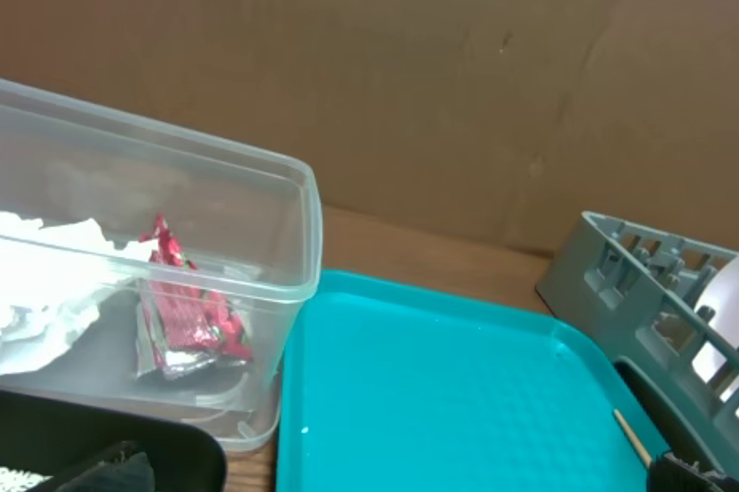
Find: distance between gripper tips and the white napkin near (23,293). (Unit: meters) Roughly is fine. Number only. 0.23
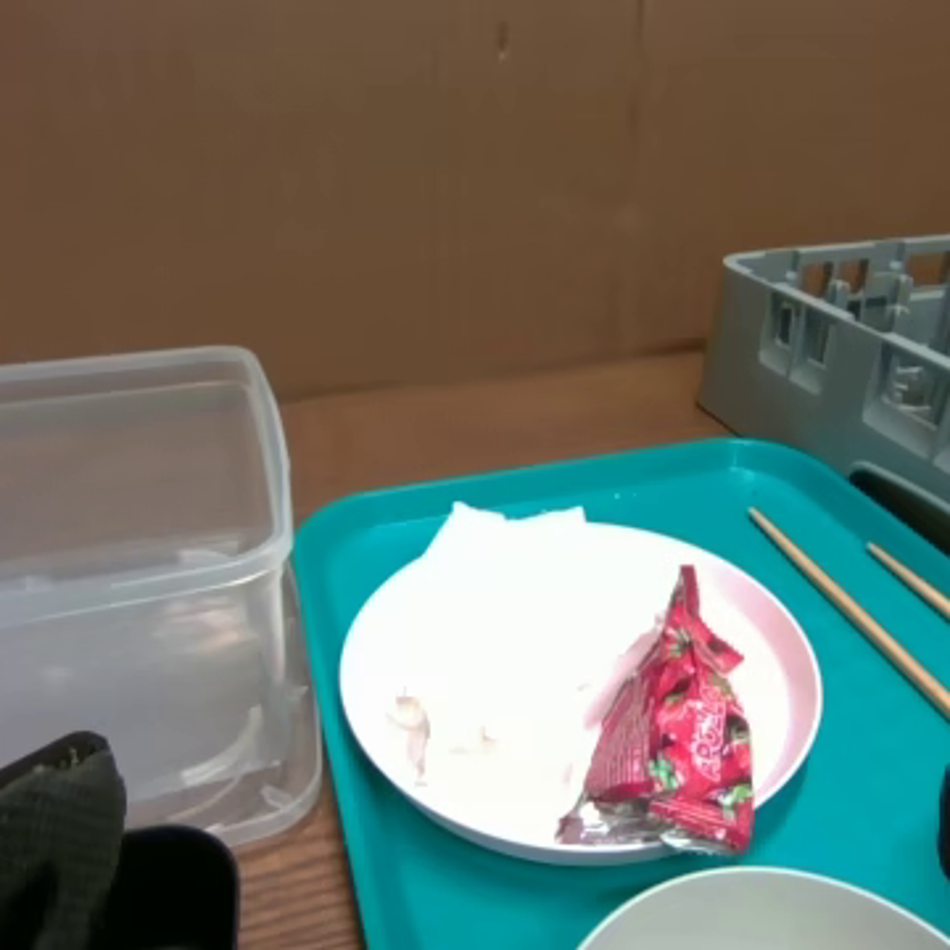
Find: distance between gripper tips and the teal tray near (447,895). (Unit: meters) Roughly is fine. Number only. 0.20
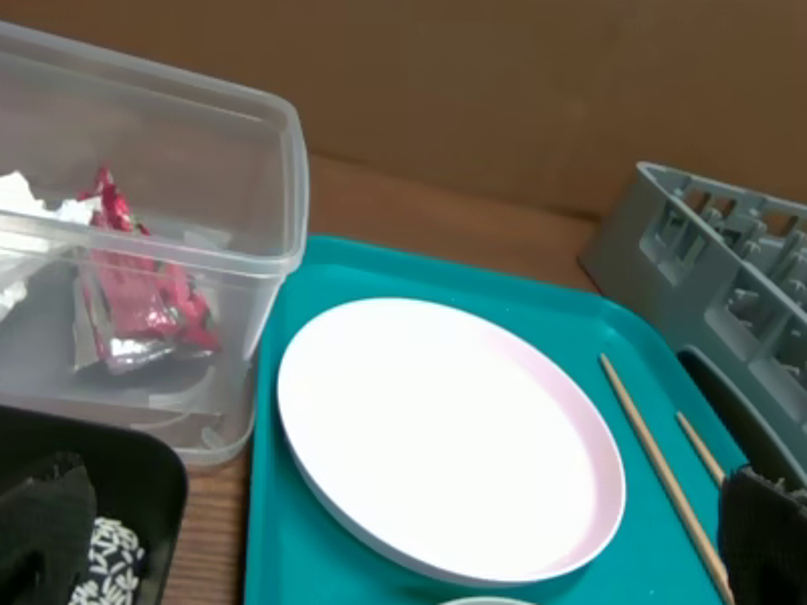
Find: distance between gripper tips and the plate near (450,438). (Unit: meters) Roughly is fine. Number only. 0.26
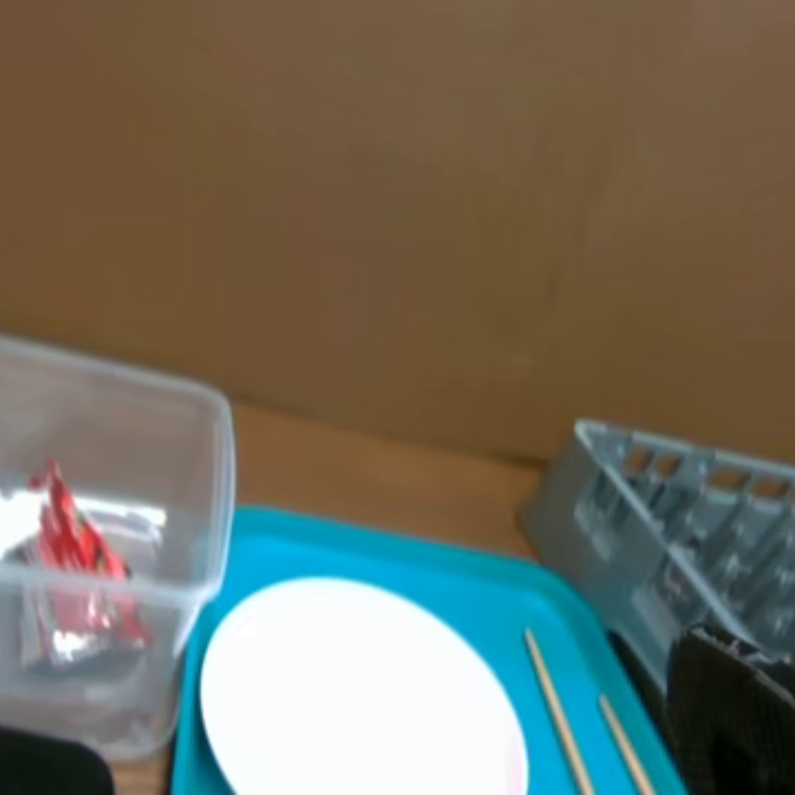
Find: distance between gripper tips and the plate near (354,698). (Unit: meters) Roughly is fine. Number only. 0.35
